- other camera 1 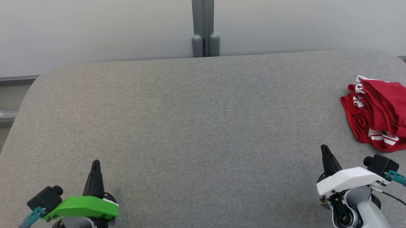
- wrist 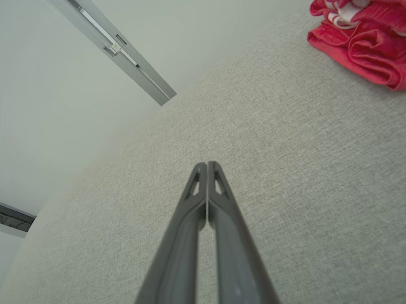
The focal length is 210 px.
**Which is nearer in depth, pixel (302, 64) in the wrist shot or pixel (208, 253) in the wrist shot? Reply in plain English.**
Pixel (208, 253) in the wrist shot, it seems.

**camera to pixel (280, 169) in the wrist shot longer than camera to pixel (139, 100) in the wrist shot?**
no

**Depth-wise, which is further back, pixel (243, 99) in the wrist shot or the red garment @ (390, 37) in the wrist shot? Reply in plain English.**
That's pixel (243, 99) in the wrist shot.

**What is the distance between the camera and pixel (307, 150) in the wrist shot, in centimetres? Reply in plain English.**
The camera is 17.3 cm from pixel (307, 150) in the wrist shot.

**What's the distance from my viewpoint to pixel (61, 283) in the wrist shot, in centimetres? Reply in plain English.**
I'd estimate 28.1 cm.

